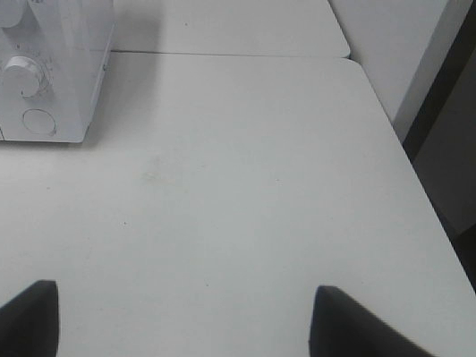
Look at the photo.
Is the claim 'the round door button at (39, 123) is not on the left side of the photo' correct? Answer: No
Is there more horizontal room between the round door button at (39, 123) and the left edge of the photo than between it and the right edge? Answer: No
